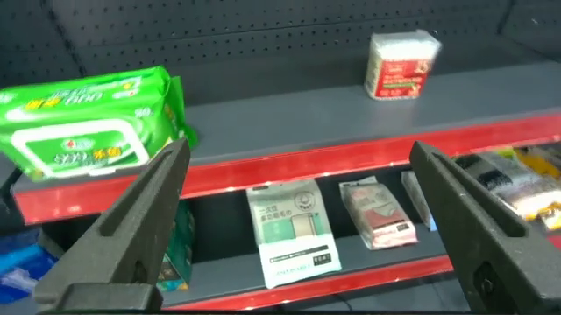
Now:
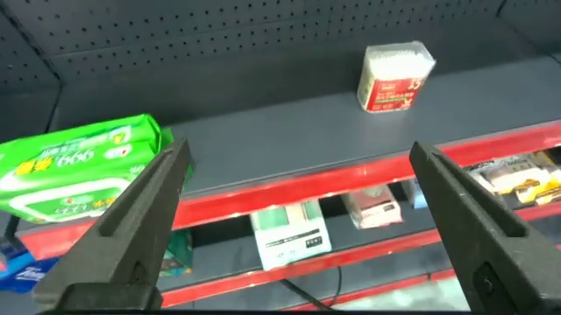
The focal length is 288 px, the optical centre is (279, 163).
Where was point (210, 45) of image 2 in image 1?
[225, 47]
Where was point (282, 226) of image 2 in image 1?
[288, 240]
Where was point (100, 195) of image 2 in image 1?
[102, 141]
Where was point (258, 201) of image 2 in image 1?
[262, 173]
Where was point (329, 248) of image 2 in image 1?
[338, 268]
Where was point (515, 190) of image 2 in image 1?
[541, 214]
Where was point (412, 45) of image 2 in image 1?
[416, 35]
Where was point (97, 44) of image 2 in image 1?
[122, 40]
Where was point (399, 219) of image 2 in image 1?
[414, 239]
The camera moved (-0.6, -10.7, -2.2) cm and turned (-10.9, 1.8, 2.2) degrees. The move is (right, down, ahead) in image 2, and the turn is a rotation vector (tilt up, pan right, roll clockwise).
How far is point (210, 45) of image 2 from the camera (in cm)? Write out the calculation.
In image 1: (225, 47)
Lens distortion: small
Without the rotation = (225, 47) rotated by (10.9, -1.8, -2.2) degrees = (203, -21)
Disparity in y = -21 − 45 = -66 px
Pixels from centre = -21 − 163 = -184 px
Depth = (focal length × move down − pixels from centre × move ahead) / disparity = (288 × (-10.7) − (-184) × (-2.2)) / (-66) = (-3081.6 − 404.8) / (-66) = -3486.4 / (-66) = 52.8 cm
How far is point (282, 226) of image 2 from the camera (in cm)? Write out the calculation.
In image 1: (288, 240)
Lens distortion: small
Without the rotation = (288, 240) rotated by (10.9, -1.8, -2.2) degrees = (281, 183)
Disparity in y = 183 − 226 = -43 px
Pixels from centre = 183 − 163 = 20 px
Depth = (focal length × move down − pixels from centre × move ahead) / disparity = (288 × (-10.7) − 20 × (-2.2)) / (-43) = (-3081.6 − (-44)) / (-43) = -3037.6 / (-43) = 70.6 cm
